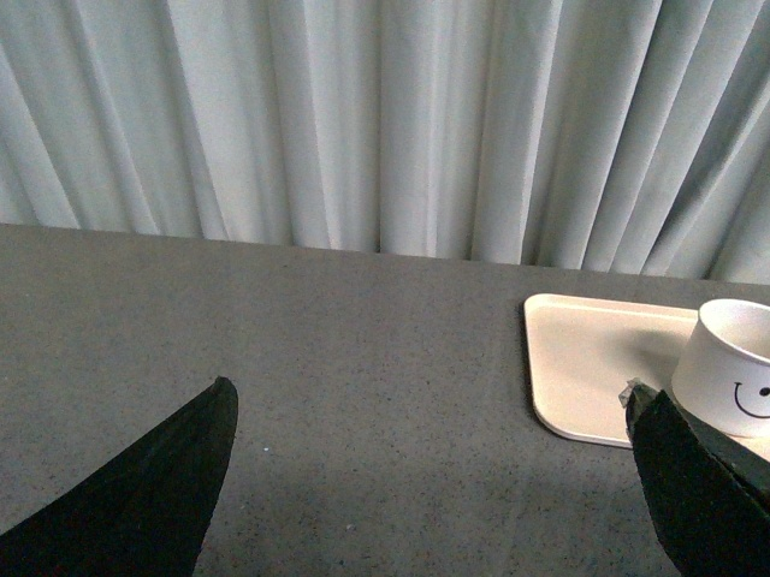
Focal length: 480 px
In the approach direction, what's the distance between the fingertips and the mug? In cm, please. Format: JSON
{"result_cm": 20.9}
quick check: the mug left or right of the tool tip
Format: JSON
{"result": "right"}
